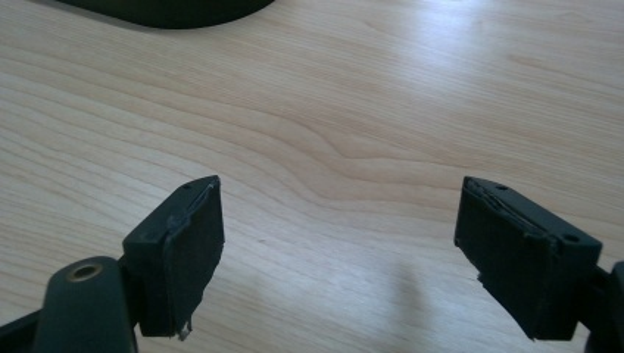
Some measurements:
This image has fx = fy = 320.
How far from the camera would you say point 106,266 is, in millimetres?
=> 64 millimetres
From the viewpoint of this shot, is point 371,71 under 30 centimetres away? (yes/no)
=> yes
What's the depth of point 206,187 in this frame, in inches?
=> 3.5 inches
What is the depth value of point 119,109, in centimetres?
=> 17.4 centimetres
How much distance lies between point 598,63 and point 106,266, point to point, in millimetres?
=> 264 millimetres
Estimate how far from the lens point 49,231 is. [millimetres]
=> 138 millimetres
